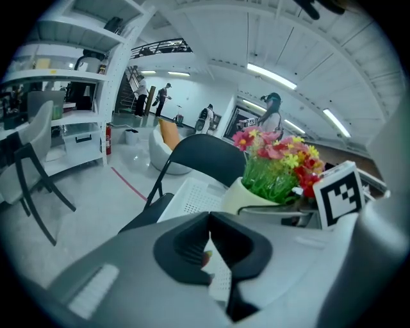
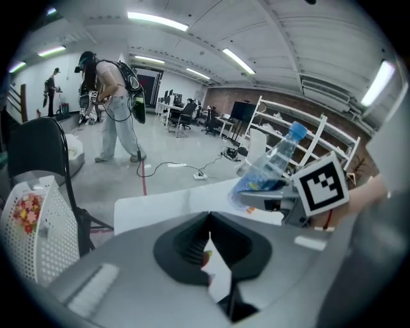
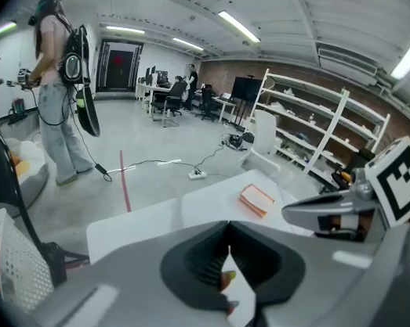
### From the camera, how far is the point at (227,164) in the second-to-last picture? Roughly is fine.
Approximately 2.0 meters

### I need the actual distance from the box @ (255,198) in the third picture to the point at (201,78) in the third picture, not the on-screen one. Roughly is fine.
Approximately 6.6 meters

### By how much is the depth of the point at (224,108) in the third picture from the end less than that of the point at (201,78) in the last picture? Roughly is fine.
1.7 meters

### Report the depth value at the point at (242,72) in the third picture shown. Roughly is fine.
Approximately 3.5 meters

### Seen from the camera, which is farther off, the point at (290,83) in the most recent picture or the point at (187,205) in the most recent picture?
The point at (290,83) in the most recent picture

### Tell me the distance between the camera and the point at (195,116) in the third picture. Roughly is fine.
Approximately 3.9 meters

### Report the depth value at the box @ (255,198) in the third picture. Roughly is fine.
Approximately 0.5 meters

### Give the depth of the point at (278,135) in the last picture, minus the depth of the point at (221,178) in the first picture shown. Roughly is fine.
2.4 meters

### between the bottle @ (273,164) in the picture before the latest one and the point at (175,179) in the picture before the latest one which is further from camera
The point at (175,179) in the picture before the latest one

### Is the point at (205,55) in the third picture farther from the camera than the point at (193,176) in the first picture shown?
Yes

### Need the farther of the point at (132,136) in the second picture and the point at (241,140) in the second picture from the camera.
The point at (241,140) in the second picture

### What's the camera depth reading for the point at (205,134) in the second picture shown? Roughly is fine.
Approximately 3.8 meters

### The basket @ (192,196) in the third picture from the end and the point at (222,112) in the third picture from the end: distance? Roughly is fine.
Approximately 4.1 meters

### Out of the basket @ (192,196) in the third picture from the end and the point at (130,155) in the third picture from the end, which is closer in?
The basket @ (192,196) in the third picture from the end

